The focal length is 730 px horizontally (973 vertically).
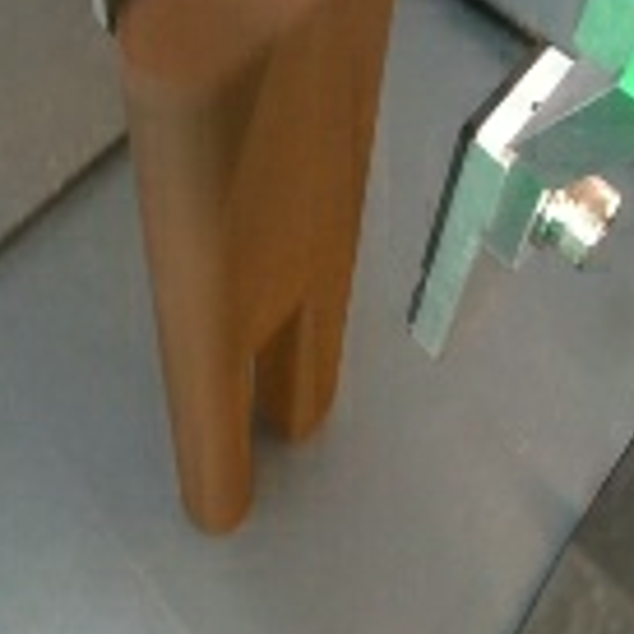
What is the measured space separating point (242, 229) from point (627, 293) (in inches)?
7.85

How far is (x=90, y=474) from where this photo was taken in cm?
24.5

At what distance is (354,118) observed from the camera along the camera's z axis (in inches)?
6.46

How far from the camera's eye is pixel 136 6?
12.4 centimetres

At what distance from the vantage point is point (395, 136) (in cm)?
32.1

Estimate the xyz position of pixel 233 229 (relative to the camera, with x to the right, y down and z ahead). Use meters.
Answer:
(-0.017, -0.013, 0.144)

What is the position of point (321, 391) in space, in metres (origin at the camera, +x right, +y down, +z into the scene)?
(0.001, 0.018, 0.245)

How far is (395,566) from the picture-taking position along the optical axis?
242 mm

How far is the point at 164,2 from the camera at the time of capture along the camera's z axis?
0.125 metres

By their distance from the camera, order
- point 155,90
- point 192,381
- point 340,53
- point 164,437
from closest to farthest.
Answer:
point 155,90 < point 340,53 < point 192,381 < point 164,437

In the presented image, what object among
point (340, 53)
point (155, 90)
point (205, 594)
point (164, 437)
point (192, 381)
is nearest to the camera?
point (155, 90)

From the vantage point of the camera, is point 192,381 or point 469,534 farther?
point 469,534

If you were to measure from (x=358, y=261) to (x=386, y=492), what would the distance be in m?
0.073

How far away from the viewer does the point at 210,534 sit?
240 millimetres

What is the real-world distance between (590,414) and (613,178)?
0.090m

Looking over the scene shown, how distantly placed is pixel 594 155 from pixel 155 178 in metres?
0.073

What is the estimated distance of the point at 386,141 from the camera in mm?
320

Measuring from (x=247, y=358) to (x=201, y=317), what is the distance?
0.086 feet

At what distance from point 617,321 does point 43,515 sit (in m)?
0.217

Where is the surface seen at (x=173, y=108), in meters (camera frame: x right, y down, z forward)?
(-0.024, -0.026, 0.118)

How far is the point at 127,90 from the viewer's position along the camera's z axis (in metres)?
0.121
